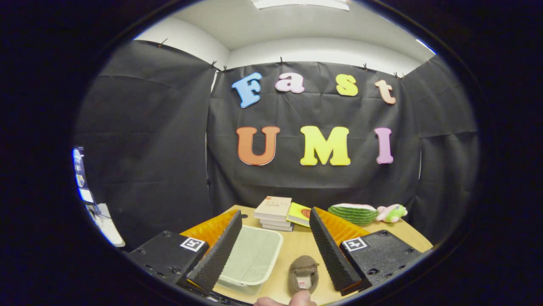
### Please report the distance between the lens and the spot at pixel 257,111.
104.5 centimeters

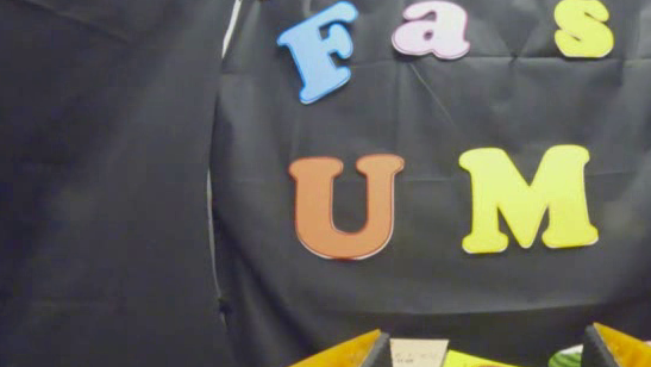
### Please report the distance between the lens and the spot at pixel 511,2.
102.0 centimeters

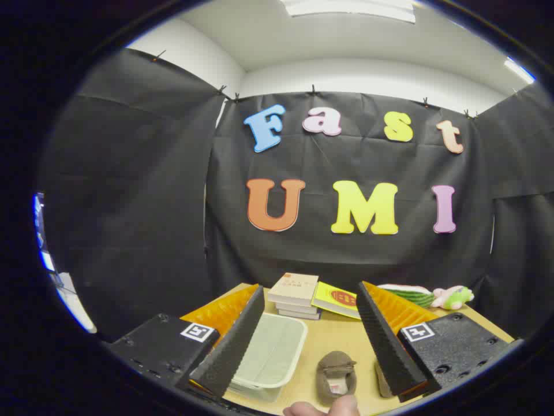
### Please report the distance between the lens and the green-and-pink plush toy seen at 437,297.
48.7 centimeters

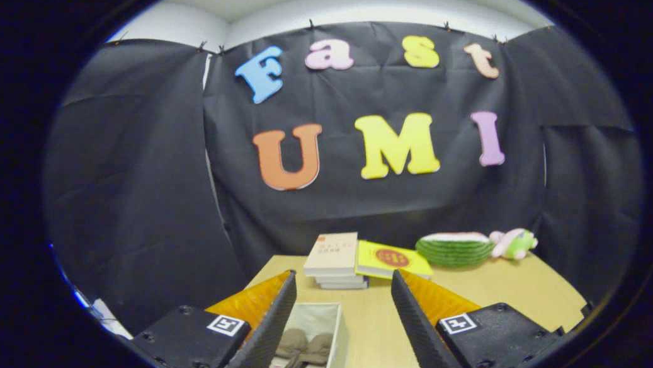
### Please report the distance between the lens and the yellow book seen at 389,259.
61.6 centimeters

